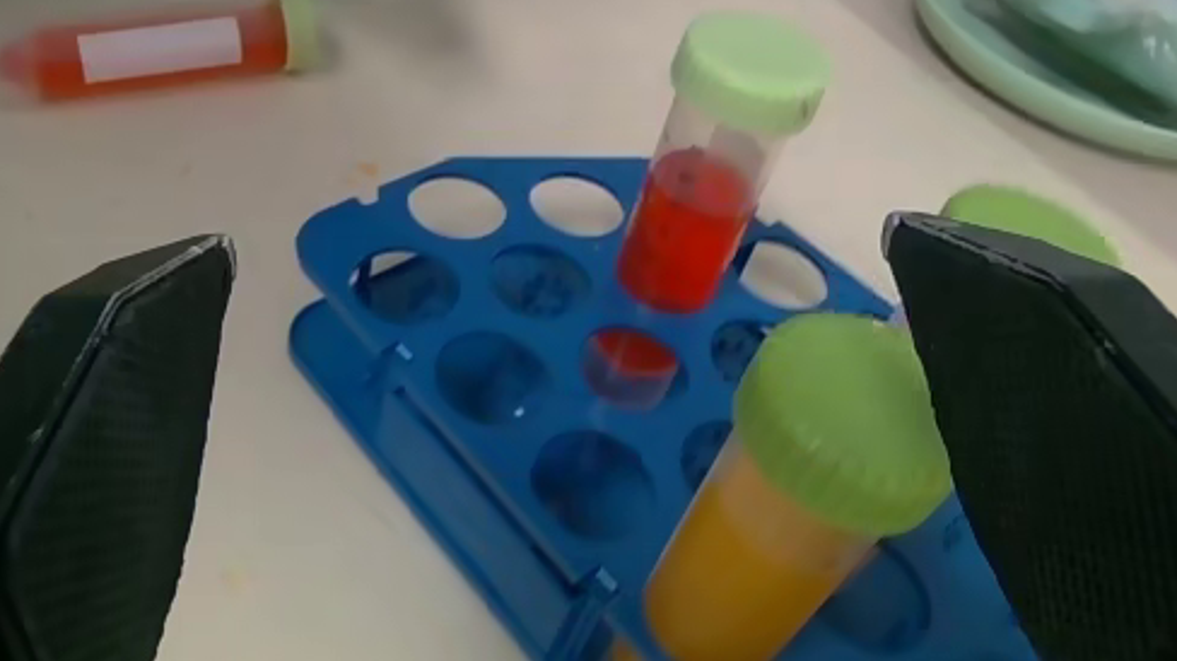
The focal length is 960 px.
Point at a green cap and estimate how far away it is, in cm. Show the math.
Pixel: (833, 404)
Edge pixels: (803, 314), (866, 534)
Size in the image = sqrt((866 - 803)^2 + (534 - 314)^2) = 229 px
Physical size ≈ 3.3 cm
Depth = focal length * physical size / size in the image = 960 * 3.3 / 229 = 13.8 cm
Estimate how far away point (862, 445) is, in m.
0.13
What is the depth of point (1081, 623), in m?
0.07
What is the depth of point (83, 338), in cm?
7.0
